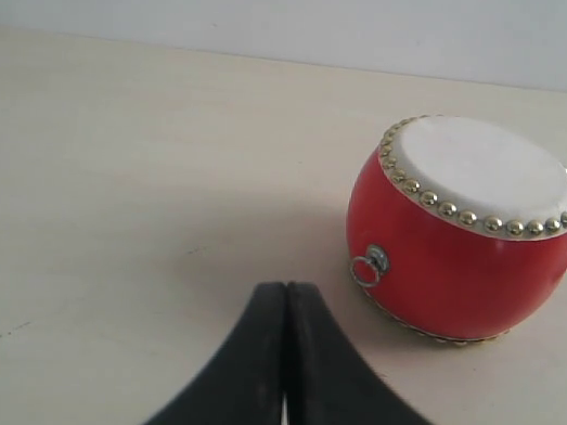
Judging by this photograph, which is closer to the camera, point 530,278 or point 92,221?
point 530,278

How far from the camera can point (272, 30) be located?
65.0 centimetres

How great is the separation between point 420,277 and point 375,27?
0.438 meters

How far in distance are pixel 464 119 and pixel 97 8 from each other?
47.0 cm

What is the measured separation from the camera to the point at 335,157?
0.507 m

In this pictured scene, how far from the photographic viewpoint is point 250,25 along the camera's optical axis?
644 millimetres

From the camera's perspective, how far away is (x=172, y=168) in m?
0.457

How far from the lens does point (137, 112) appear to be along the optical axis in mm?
521

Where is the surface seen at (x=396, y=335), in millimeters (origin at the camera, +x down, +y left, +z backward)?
(78, -72, -348)

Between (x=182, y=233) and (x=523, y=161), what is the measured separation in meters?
0.235

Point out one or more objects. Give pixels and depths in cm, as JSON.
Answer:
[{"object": "red drum", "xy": [464, 237], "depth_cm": 28.5}]

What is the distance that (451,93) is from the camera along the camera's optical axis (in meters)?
0.664

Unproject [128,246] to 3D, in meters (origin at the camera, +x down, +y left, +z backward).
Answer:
(0.024, 0.108, -0.376)

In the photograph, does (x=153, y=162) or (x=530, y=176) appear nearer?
(x=530, y=176)

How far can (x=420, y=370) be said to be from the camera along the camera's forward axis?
32.9cm

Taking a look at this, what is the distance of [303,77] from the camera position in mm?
643

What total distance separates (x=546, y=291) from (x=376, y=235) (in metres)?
0.100
